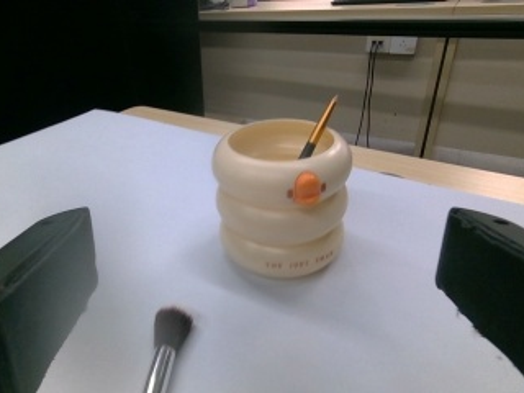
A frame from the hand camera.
(1) How wide is the cream ribbed holder, for grasping purposes? Answer in a sentence.
Solution: I'd put it at 3.8 inches.
(2) How far back from the lens is the cream ribbed holder? Tell me briefly.
Solution: Depth: 9.1 inches.
(3) Estimate depth: the thin brush seen at [172, 320]. Tell me briefly.
Solution: 9.2 inches, roughly.
(4) Compute the norm of the vector from the cream ribbed holder seen at [280, 192] to the thin brush seen at [172, 320]. Tell me briefly.
Solution: Somewhere around 4.3 inches.
